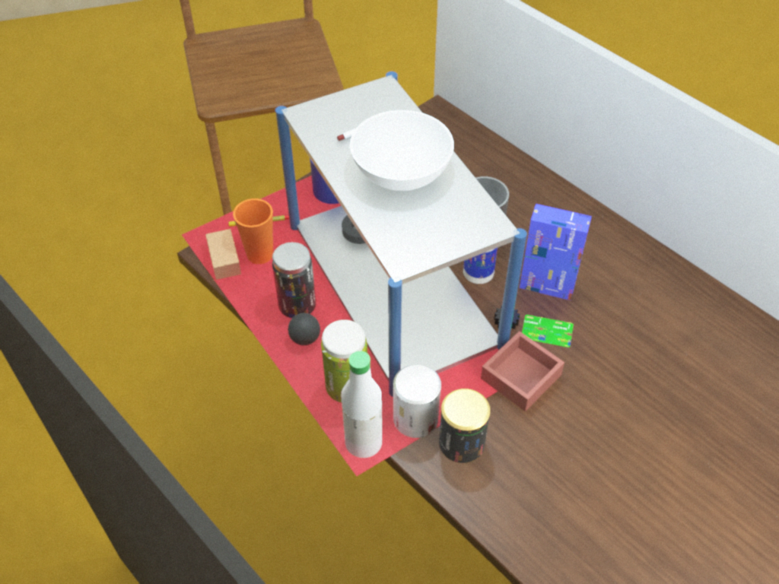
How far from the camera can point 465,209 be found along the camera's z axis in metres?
1.399

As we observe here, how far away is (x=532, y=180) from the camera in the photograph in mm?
1856

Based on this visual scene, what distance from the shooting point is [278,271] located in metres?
1.537

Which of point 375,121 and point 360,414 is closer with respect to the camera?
point 360,414

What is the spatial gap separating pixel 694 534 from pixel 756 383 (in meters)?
0.315

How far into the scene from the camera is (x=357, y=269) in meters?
1.688

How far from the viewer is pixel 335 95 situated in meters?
1.575

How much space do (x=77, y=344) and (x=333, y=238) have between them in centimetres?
127.8

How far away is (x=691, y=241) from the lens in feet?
5.529

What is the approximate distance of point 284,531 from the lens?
2.314 metres

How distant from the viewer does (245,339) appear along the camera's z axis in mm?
2699

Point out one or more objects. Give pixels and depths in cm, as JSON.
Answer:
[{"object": "jar", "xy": [294, 279], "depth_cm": 154.0}, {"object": "card", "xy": [548, 331], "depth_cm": 161.2}]

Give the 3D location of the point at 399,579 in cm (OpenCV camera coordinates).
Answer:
(2.3, 70.6, 223.5)

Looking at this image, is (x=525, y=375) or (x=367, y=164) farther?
(x=525, y=375)

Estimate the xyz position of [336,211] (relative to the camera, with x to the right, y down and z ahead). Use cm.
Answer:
(-10.4, -15.9, 178.4)

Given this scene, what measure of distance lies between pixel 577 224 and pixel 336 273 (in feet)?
1.474

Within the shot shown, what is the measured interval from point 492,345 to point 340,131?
450 millimetres

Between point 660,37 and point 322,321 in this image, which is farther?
point 660,37
